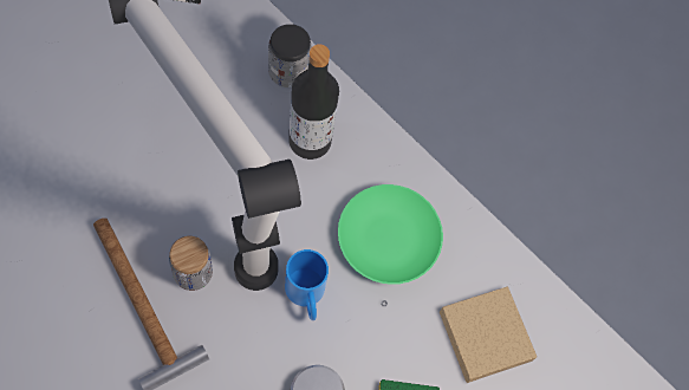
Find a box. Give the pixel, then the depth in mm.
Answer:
(487,335), 1539 mm

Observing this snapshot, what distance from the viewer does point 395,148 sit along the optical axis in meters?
1.687

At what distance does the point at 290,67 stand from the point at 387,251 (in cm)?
35.7

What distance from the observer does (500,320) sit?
1549mm

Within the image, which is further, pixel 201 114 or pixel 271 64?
pixel 271 64

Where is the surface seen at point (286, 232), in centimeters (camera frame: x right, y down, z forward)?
(-9.8, 6.3, 161.2)

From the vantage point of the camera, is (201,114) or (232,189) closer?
(201,114)

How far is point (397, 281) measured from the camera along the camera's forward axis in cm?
156.0

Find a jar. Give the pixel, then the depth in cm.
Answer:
(190, 262), 147.5 cm

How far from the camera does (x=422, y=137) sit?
2.480 m

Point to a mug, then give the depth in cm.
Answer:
(306,275), 158.2 cm

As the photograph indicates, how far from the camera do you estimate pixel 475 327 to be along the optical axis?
1.542 m

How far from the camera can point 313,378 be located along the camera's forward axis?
4.884 feet

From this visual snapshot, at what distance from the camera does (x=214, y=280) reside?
1571mm

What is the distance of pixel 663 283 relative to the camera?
93.80 inches

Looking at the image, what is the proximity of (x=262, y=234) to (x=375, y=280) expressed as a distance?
12.50 inches

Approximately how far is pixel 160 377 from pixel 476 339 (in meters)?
0.502

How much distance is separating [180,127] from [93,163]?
16.0cm

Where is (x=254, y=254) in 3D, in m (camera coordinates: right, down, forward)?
(-0.136, 0.090, 1.442)
